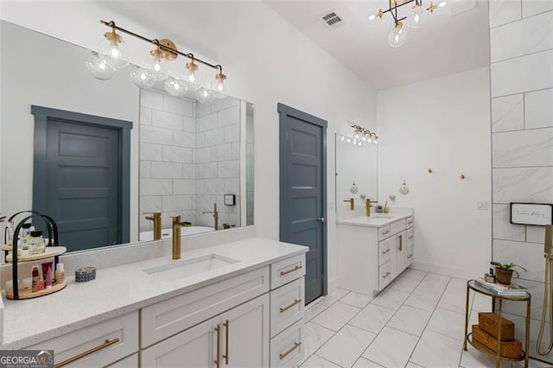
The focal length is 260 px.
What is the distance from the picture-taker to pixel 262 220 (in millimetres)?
2406

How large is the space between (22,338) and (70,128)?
101cm

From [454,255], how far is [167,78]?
177 inches

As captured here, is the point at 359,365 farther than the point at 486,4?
No

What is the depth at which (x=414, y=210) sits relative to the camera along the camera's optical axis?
4.35m

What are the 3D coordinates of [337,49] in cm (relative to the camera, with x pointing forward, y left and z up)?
(329, -76, 168)

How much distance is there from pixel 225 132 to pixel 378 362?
2154mm

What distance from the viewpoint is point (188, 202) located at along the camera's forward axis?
6.31ft

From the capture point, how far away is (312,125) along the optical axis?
3.10m

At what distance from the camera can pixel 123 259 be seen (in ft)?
4.97

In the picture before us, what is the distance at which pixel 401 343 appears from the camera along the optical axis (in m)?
2.27

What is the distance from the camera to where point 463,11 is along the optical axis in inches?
100

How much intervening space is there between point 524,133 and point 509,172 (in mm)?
307

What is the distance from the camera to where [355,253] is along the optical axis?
3334mm

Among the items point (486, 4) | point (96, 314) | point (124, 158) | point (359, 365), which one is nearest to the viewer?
point (96, 314)

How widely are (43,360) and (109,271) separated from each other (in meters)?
0.60

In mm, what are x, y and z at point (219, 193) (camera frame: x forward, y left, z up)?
(2111, 454, -73)

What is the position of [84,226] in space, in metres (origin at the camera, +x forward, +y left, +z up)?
(1.41, 1.03, -0.23)

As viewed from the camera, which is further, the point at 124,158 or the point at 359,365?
the point at 359,365

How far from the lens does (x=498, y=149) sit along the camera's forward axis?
211 cm

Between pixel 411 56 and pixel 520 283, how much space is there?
284 centimetres

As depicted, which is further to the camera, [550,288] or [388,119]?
[388,119]

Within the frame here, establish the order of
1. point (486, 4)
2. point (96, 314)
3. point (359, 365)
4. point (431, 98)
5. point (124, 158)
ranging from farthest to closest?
1. point (431, 98)
2. point (486, 4)
3. point (359, 365)
4. point (124, 158)
5. point (96, 314)
